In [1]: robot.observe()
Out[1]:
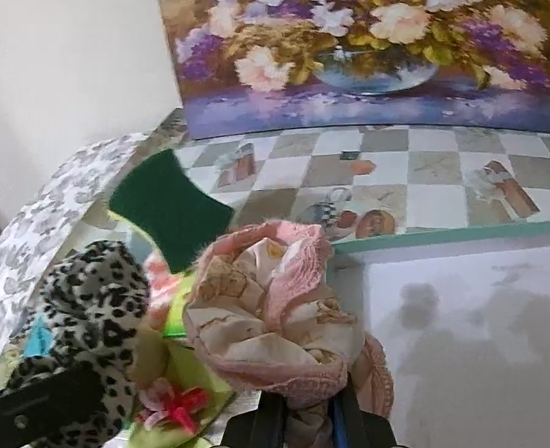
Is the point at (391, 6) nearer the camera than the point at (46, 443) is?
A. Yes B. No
B
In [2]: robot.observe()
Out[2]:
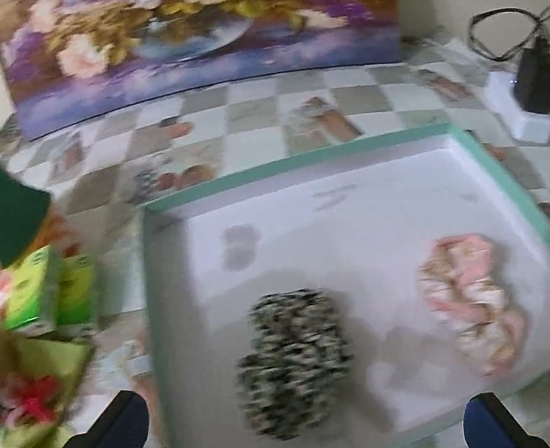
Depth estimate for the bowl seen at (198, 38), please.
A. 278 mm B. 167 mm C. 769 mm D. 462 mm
D
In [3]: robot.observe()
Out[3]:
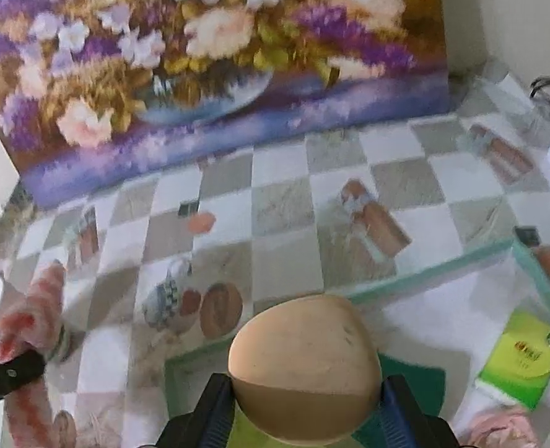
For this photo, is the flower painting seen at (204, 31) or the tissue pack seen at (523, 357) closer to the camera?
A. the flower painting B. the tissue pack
B
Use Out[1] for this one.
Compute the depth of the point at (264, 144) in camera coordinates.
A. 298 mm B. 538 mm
B
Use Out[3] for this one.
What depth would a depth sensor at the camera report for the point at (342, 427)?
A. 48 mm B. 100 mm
B
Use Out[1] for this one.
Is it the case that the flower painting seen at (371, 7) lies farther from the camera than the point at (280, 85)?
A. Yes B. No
B
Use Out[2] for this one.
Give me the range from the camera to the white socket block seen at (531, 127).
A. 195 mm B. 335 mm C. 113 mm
B
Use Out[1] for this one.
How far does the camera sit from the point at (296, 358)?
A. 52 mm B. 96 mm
B
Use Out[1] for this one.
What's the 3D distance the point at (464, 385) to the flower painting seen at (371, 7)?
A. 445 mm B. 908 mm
A
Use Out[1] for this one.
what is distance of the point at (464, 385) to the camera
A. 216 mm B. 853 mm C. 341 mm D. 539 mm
A
